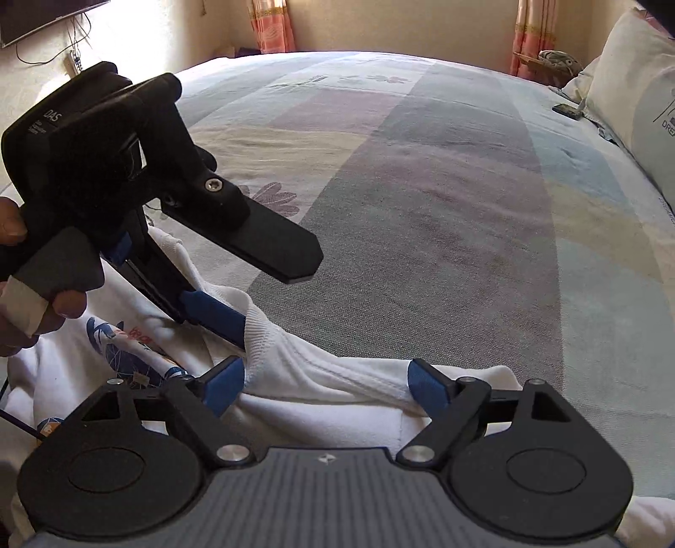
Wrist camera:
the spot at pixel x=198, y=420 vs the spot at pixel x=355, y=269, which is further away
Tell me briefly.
The spot at pixel x=355, y=269 is more distant.
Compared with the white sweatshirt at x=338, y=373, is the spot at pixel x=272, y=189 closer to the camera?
Nope.
